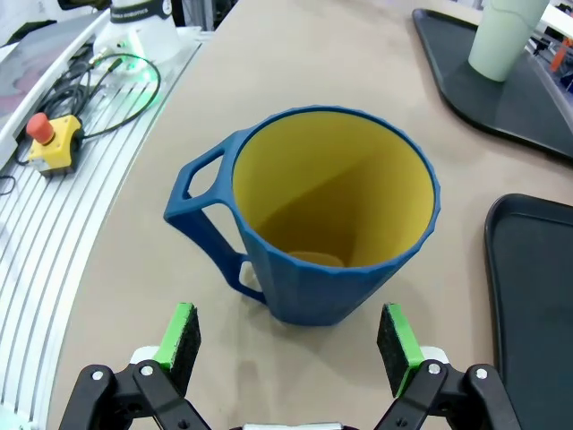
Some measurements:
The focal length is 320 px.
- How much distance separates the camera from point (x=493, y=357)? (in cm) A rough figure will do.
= 18
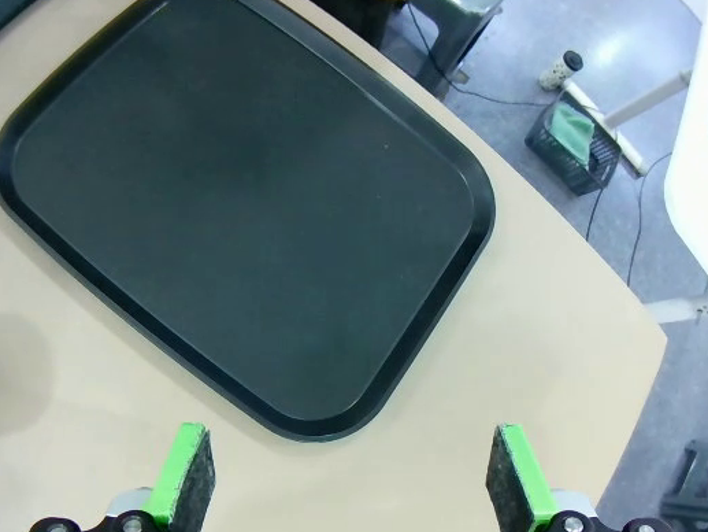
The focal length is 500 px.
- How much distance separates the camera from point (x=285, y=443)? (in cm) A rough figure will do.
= 32
